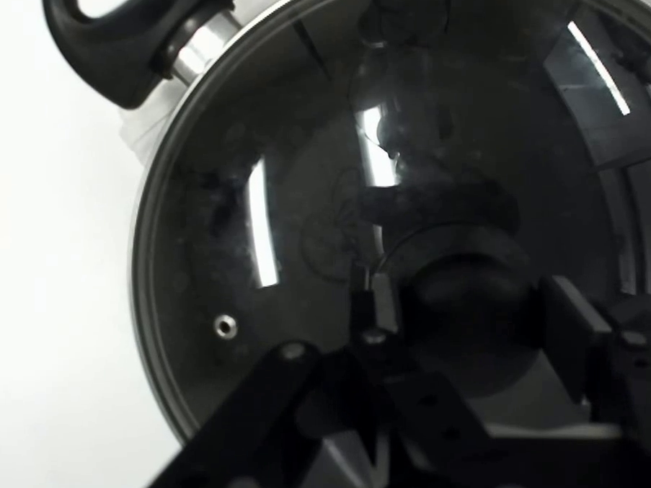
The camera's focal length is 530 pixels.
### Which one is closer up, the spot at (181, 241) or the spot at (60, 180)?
In the depth comparison of the spot at (181, 241) and the spot at (60, 180), the closer one is the spot at (181, 241).

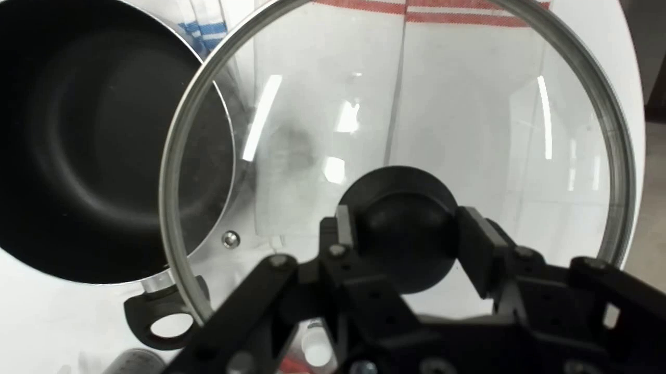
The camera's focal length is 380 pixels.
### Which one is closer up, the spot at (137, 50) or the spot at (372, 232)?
In the depth comparison of the spot at (137, 50) and the spot at (372, 232), the closer one is the spot at (372, 232).

